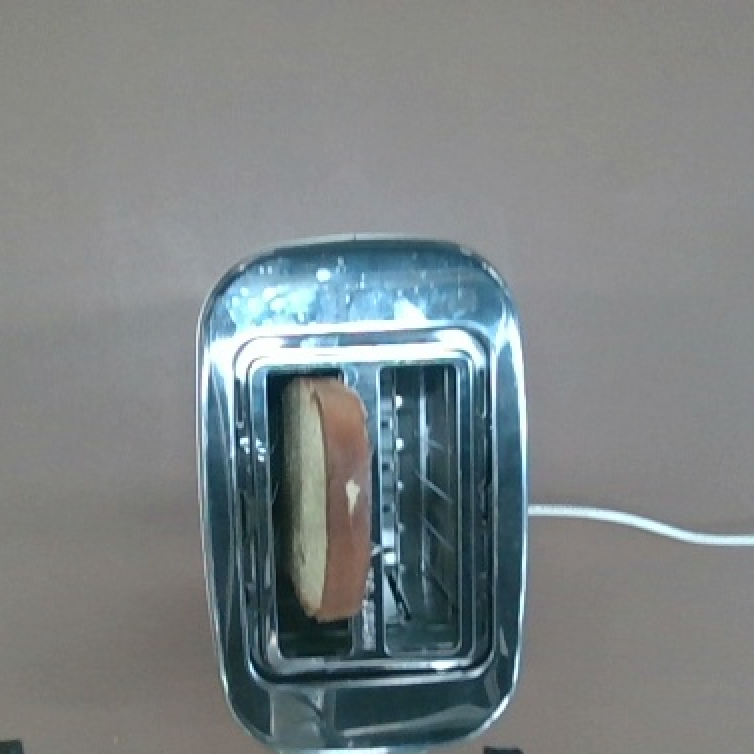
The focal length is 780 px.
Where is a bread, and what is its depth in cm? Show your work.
Location: (323, 415)
Endpoints: (327, 377), (327, 621)
Apparent size = 621 - 377 = 244 px
True size ~ 10.5 cm
Distance = focal length * true size / apparent size = 780 * 10.5 / 244 = 33.6 cm
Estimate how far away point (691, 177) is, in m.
0.519
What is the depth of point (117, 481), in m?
0.541
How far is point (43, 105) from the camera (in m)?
0.504
